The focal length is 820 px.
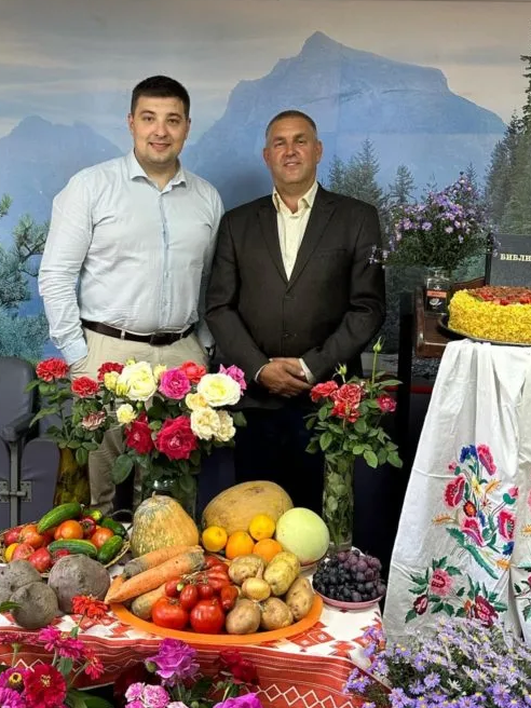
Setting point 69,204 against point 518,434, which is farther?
point 69,204

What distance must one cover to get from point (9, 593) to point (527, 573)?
130 centimetres

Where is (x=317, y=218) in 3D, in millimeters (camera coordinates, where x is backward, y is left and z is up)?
(-2946, -188, 489)

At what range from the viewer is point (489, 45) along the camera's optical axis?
11.4 feet

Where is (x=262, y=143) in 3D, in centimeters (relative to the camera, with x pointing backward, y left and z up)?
(-362, 1, 94)

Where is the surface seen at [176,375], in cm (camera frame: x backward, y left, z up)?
(-203, 22, -5)

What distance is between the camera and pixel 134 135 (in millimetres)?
2861

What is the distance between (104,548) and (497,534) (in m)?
0.98

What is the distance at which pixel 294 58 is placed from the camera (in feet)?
11.6

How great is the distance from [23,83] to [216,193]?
1.19 meters

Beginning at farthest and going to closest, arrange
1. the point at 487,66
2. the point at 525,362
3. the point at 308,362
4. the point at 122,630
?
the point at 487,66 > the point at 308,362 > the point at 525,362 > the point at 122,630

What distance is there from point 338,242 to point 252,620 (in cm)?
156

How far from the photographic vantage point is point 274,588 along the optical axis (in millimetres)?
1829

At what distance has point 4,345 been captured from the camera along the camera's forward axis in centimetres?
382

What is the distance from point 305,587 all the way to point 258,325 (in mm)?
1246

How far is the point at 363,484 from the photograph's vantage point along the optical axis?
328 cm

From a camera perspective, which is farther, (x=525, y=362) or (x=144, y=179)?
(x=144, y=179)

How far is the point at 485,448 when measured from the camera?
7.04 ft

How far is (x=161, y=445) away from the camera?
196cm

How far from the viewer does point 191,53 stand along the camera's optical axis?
11.6 feet

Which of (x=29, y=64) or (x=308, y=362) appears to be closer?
(x=308, y=362)

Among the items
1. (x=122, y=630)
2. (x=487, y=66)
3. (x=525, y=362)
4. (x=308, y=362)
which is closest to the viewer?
(x=122, y=630)

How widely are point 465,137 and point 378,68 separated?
480 mm
